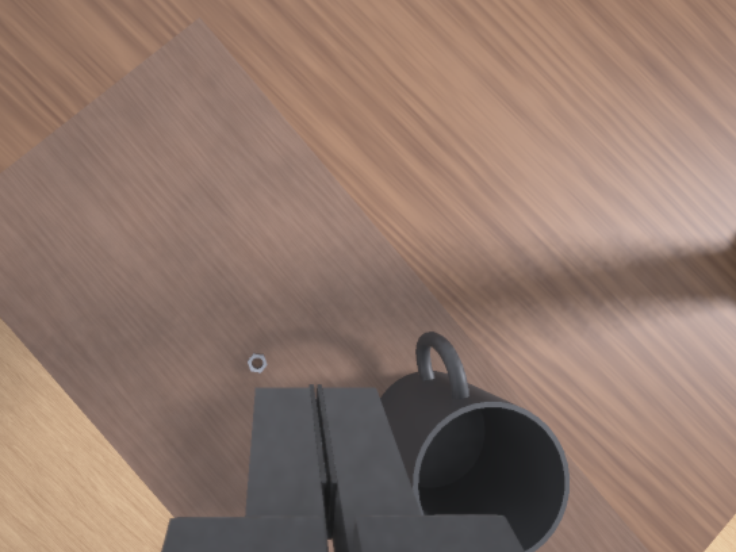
Prompt: How far does the nut @ x=257, y=368 lie from the point of view of this shot?
Response: 11.4 inches

Prompt: Between pixel x=165, y=238 and the mug @ x=475, y=449, how much farther out is the latter?
Response: 2.2 inches

Prompt: Depth check: is pixel x=480, y=485 in front of pixel x=570, y=403 from the camera's point of view?
Response: yes

Prompt: Distance from camera: which is greater, pixel x=292, y=382 or pixel x=629, y=102?
Response: pixel x=629, y=102

